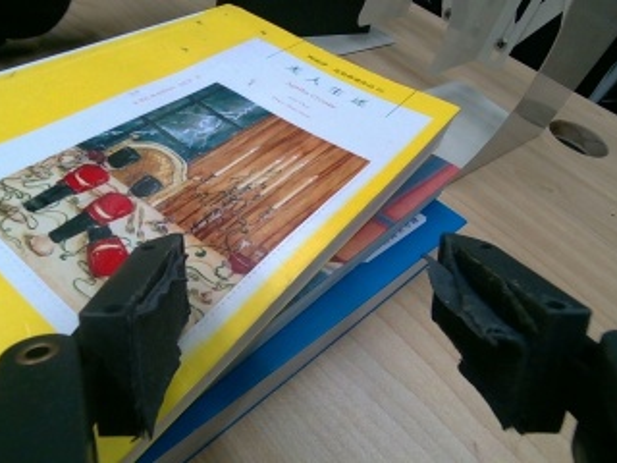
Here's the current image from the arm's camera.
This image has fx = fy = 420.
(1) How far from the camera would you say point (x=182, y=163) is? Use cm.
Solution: It's about 14 centimeters away.
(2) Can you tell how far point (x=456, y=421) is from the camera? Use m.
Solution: Roughly 0.18 meters.
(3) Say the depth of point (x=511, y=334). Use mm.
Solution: 74 millimeters, roughly.
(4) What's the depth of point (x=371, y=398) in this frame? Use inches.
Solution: Roughly 7 inches.
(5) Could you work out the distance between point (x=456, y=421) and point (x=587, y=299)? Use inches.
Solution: They're about 5 inches apart.
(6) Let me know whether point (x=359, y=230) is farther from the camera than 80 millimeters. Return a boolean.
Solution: true
